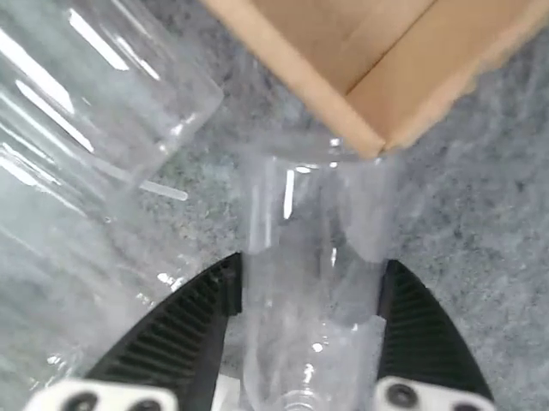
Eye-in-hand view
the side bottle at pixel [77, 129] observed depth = 0.120 meters
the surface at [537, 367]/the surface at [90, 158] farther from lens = The surface at [537, 367]
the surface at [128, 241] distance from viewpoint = 0.134 meters
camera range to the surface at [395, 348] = 0.092 meters
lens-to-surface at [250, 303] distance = 0.136 meters
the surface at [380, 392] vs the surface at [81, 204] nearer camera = The surface at [380, 392]
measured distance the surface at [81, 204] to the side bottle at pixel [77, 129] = 0.025 meters
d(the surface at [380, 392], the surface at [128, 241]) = 0.096 meters
